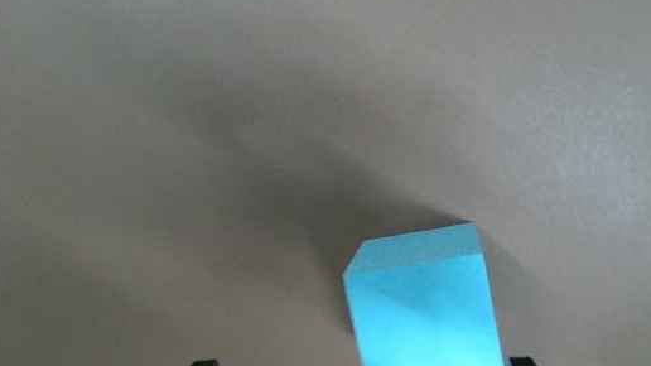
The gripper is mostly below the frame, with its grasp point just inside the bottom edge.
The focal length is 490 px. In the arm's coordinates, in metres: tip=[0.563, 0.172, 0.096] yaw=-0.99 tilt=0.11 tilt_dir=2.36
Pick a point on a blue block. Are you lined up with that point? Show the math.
Blue block: pixel (415, 287)
Spot straight below the gripper: (381, 317)
Gap right in the picture ≈ 0.015 m
Gap up in the picture ≈ 0.013 m
Picture right, in the arm's axes = (cos(yaw), sin(yaw)) = (cos(-0.99), sin(-0.99)) = (0.549, -0.836)
Picture up, in the arm's axes = (-sin(yaw), cos(yaw)) = (0.836, 0.549)
Move = gap right × picture right + gap up × picture up = 0.015 × (0.549, -0.836) + 0.013 × (0.836, 0.549) = (0.019, -0.005) m
Target = tip + move = (0.563, 0.172) + (0.019, -0.005) = (0.582, 0.167) m
Distance to move = √(0.019² + (-0.005)²) = 0.01965 m
Lined up (within 0.02 m)? 0.01965 < 0.02, so yes
